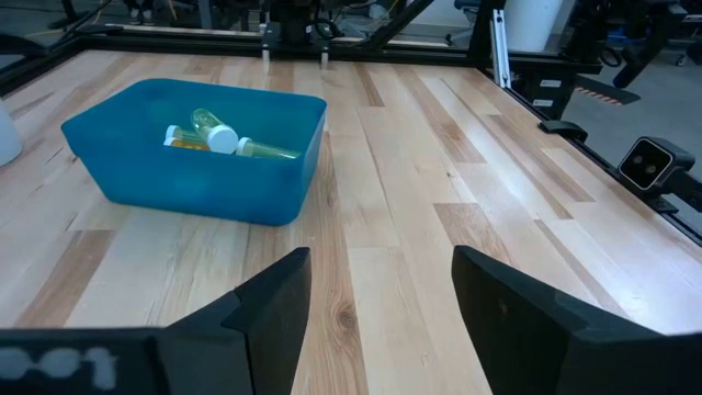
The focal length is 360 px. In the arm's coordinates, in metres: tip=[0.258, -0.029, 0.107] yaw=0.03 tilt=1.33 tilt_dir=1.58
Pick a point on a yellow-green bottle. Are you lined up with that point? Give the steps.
Yellow-green bottle: at (215, 132)
Going straight down, the gripper lands: below the picture
Gap right in the picture ≈ -0.126 m
Gap up in the picture ≈ 0.206 m
Picture right, in the arm's axes = (cos(yaw), sin(yaw)) = (cos(0.03), sin(0.03)) = (1.000, 0.030)
Picture up, in the arm's axes = (-sin(yaw), cos(yaw)) = (-0.030, 1.000)
Move = gap right · picture right + gap up · picture up = -0.126 · (1.000, 0.030) + 0.206 · (-0.030, 1.000) = (-0.132, 0.202) m
Goal = tip + move = (0.258, -0.029) + (-0.132, 0.202) = (0.126, 0.173) m
Length of the move = √((-0.132)² + 0.202²) = 0.241 m
Lined up (within 0.02 m)? 0.241 ≥ 0.02, so no
